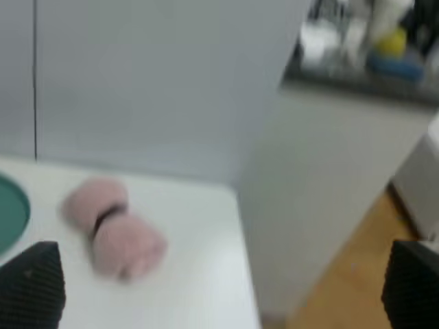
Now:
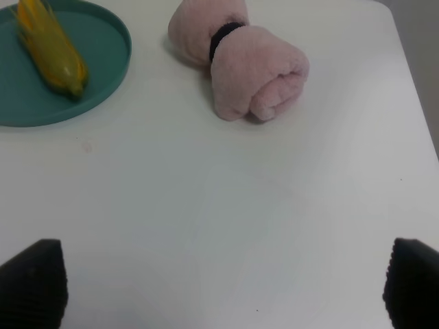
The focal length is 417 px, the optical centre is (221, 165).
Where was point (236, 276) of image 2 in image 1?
out of view
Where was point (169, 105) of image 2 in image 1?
hidden
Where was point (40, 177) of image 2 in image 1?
out of view
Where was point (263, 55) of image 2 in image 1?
[134, 239]
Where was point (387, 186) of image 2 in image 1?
out of view
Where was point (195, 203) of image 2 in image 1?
out of view
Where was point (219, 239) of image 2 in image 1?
out of view
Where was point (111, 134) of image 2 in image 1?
hidden
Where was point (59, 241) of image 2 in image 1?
out of view
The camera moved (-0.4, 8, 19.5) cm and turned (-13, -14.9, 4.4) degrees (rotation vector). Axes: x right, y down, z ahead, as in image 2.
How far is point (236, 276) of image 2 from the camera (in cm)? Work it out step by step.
In image 1: out of view, so can't triangulate
Depth: about 37.9 cm
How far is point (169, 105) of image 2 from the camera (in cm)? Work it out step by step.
In image 1: hidden, so can't triangulate
Depth: about 50.0 cm
